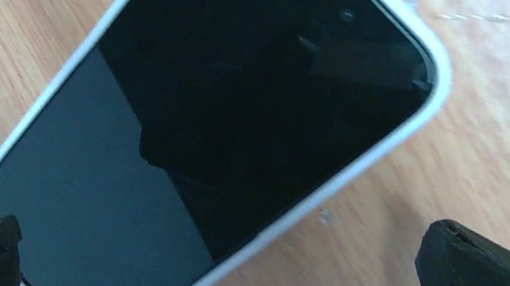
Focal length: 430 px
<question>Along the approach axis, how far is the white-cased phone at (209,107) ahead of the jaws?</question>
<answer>36 mm</answer>
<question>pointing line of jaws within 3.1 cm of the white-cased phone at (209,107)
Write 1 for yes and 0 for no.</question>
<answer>1</answer>
